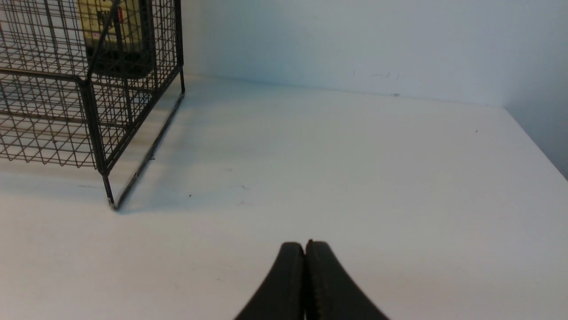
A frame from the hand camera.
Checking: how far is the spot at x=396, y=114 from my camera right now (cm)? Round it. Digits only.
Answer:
53
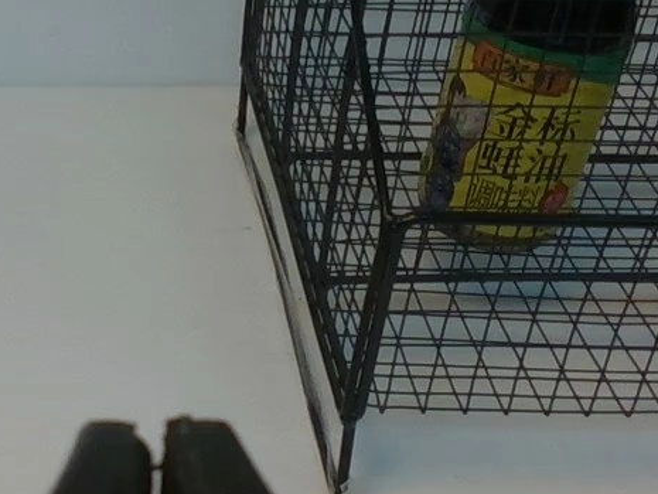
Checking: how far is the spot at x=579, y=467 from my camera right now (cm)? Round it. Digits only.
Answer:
47
